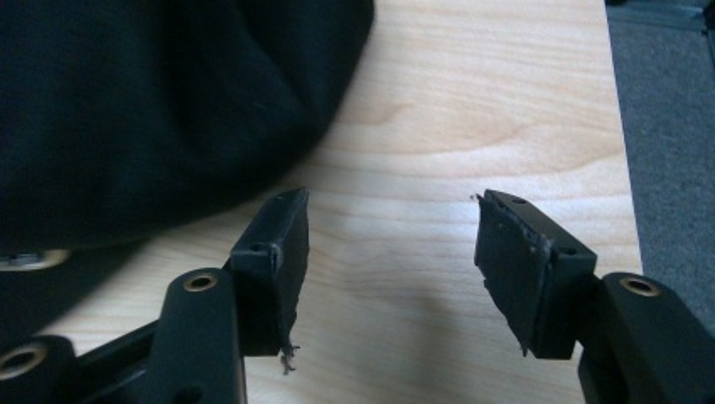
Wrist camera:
> What is the Euclidean distance between the point at <152, 101> and pixel <263, 273>? Measure in mm. A rough figure will do. Format: JSON
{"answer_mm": 51}
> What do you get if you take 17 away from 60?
43
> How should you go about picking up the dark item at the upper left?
Move over to it with the jaws open, then pinch a fold of it gently and lift slowly.
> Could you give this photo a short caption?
Open gripper above a pale wood-grain surface
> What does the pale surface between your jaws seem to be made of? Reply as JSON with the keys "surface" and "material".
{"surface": "pale tabletop", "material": "wood or wood-look laminate"}
